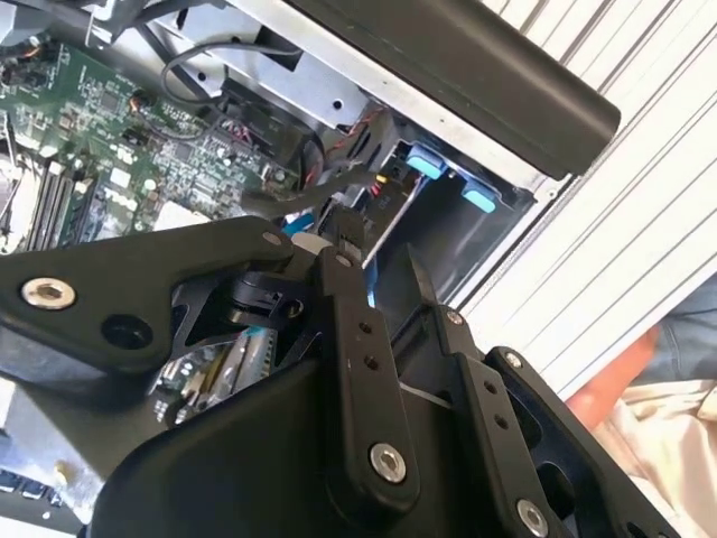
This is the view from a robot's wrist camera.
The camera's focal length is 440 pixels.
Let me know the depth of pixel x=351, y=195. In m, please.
Approximately 0.236 m
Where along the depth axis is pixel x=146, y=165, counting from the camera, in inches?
Approximately 13.4 in
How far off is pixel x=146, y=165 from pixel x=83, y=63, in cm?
Approximately 7.7 cm
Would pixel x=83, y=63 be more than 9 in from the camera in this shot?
Yes
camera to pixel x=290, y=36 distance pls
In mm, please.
Approximately 164 mm
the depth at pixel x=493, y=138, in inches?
Approximately 7.3 in
